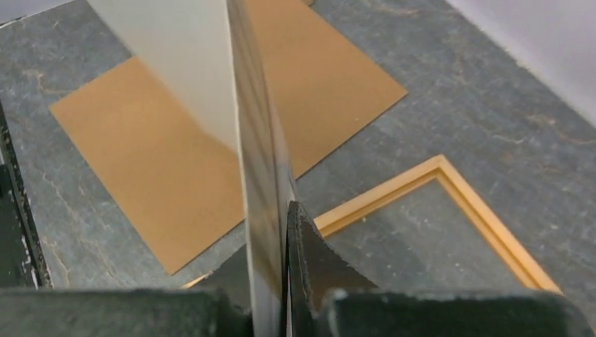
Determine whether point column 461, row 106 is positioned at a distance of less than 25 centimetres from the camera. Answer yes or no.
No.
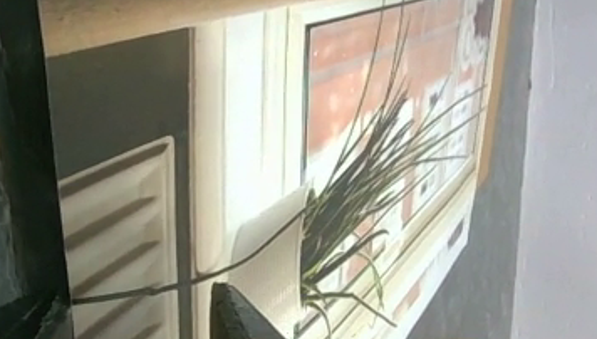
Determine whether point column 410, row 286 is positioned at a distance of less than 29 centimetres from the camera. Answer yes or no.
No.
